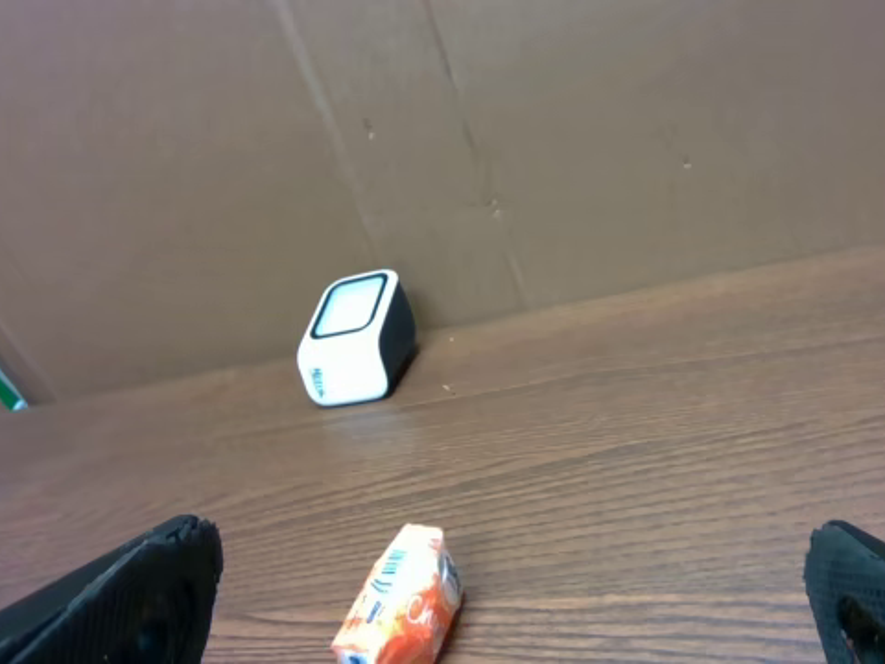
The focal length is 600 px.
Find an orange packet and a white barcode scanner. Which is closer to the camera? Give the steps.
Orange packet: at (408, 600), depth ≈ 28.2 cm
White barcode scanner: at (358, 342), depth ≈ 55.9 cm
Comparison: 28.2 < 55.9
Closer to the camera: orange packet
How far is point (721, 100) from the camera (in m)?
0.53
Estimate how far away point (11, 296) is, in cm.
80.9
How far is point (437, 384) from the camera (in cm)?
56.8
